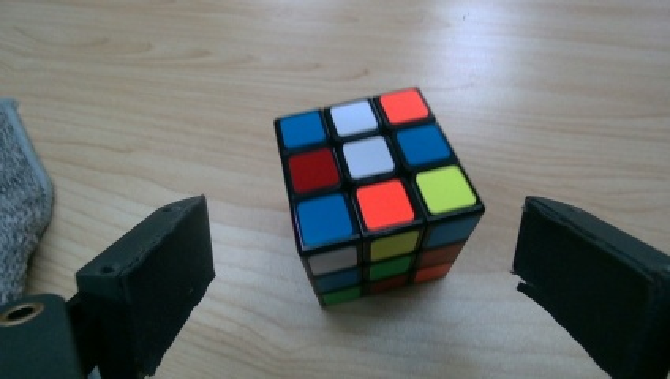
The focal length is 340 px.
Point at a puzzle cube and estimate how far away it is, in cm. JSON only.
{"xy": [378, 196], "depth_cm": 10.4}
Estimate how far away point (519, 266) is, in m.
0.093
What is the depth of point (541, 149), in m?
0.179
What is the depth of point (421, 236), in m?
0.103
